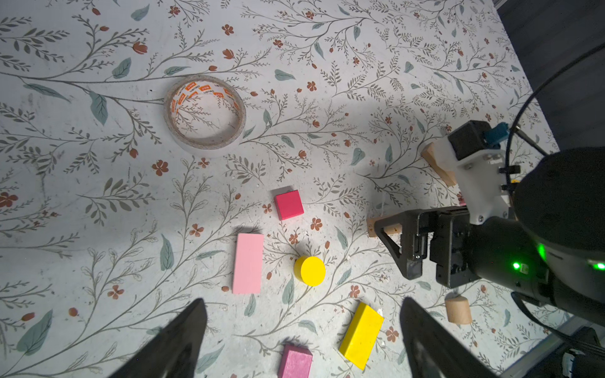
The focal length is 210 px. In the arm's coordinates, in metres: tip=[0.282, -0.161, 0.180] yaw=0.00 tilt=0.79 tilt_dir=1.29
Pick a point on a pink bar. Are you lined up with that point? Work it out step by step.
Pink bar: pixel (247, 263)
Spot straight below the gripper: (261, 277)
Offset right in the picture: about -0.017 m
Offset up in the picture: about 0.015 m
Picture right, in the arm's axes = (cos(yaw), sin(yaw)) = (cos(0.00), sin(0.00)) = (1.000, 0.000)
Picture up, in the arm's axes = (-sin(yaw), cos(yaw)) = (0.000, 1.000)
Move = offset right * picture right + offset up * picture up = -0.017 * (1.000, 0.000) + 0.015 * (0.000, 1.000) = (-0.017, 0.015) m
Target = tip + move = (0.282, -0.161) + (-0.017, 0.015) = (0.265, -0.146) m
Length of the move = sqrt((-0.017)^2 + 0.015^2) = 0.023 m
Lined up (within 0.02 m)? 0.023 >= 0.02, so no
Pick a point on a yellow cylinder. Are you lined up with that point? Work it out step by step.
Yellow cylinder: pixel (310, 271)
Spot straight below the gripper: (261, 277)
Offset right in the picture: about 0.051 m
Offset up in the picture: about 0.007 m
Picture right, in the arm's axes = (cos(yaw), sin(yaw)) = (cos(0.00), sin(0.00)) = (1.000, 0.000)
Picture up, in the arm's axes = (-sin(yaw), cos(yaw)) = (0.000, 1.000)
Move = offset right * picture right + offset up * picture up = 0.051 * (1.000, 0.000) + 0.007 * (0.000, 1.000) = (0.051, 0.007) m
Target = tip + move = (0.282, -0.161) + (0.051, 0.007) = (0.333, -0.154) m
Length of the move = sqrt(0.051^2 + 0.007^2) = 0.051 m
Lined up (within 0.02 m)? 0.051 >= 0.02, so no
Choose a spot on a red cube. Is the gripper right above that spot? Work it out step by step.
Red cube: pixel (288, 204)
Spot straight below the gripper: (261, 277)
Offset right in the picture: about 0.028 m
Offset up in the picture: about 0.080 m
Picture right, in the arm's axes = (cos(yaw), sin(yaw)) = (cos(0.00), sin(0.00)) = (1.000, 0.000)
Picture up, in the arm's axes = (-sin(yaw), cos(yaw)) = (0.000, 1.000)
Move = offset right * picture right + offset up * picture up = 0.028 * (1.000, 0.000) + 0.080 * (0.000, 1.000) = (0.028, 0.080) m
Target = tip + move = (0.282, -0.161) + (0.028, 0.080) = (0.310, -0.081) m
Length of the move = sqrt(0.028^2 + 0.080^2) = 0.085 m
Lined up (within 0.02 m)? 0.085 >= 0.02, so no
